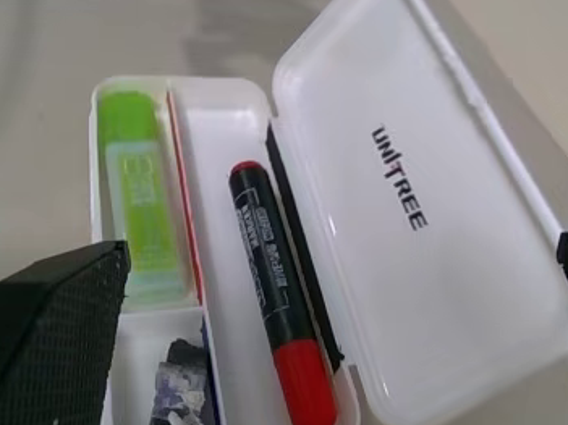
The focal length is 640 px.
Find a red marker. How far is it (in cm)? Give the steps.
Position in the image: (303, 377)
Opposite edges: (259, 305), (303, 293)
Size in the image = sqrt((303 - 259)^2 + (305 - 293)^2) = 46 px
Real size ≈ 1.8 cm
Distance from the camera = focal length * real size / size in the image = 640 * 1.8 / 46 = 25.0 cm
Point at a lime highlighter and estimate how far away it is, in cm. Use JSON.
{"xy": [128, 125], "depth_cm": 29.7}
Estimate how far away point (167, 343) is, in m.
0.25
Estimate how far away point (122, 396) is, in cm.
23.7
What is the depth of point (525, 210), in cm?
19.6
